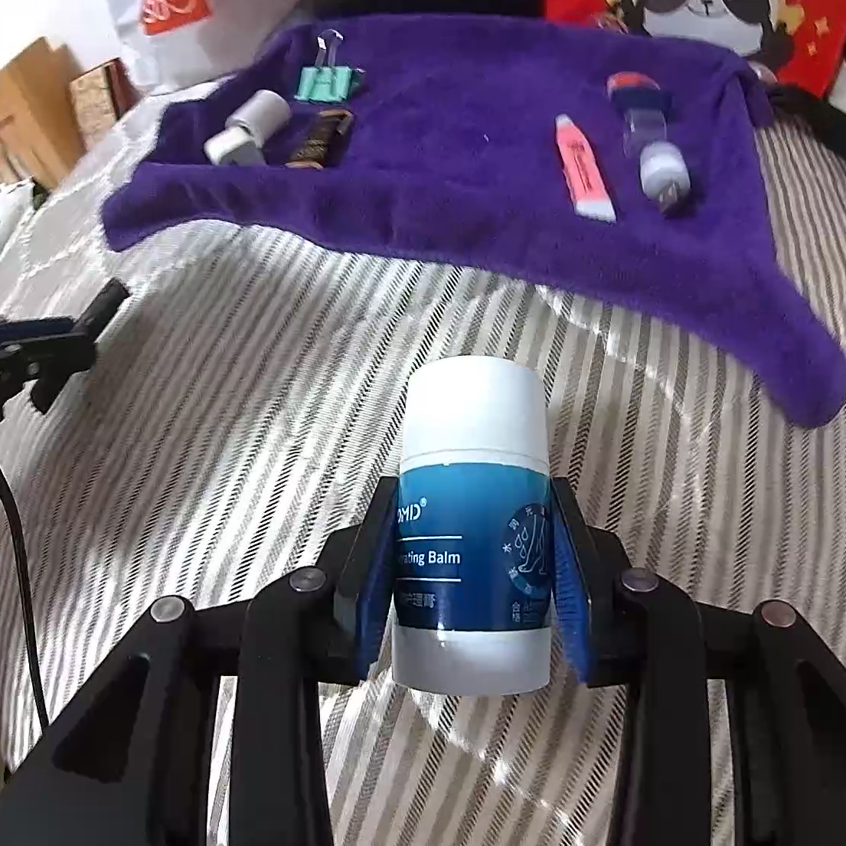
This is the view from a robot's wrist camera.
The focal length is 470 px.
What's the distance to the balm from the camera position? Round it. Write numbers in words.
Four inches.

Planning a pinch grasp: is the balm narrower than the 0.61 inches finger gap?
No.

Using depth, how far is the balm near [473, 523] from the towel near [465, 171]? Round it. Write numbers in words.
Seven inches.

